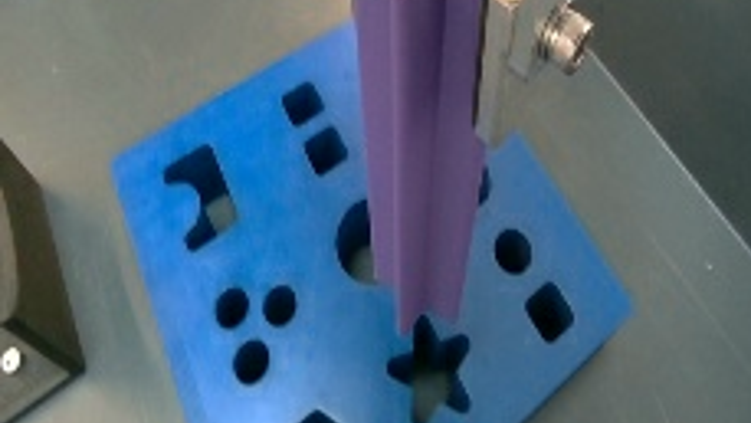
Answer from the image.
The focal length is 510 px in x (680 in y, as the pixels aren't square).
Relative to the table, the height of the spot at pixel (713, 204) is 0in.
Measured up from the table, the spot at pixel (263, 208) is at 2in.
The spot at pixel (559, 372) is 2in above the table.
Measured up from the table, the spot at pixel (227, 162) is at 2in.
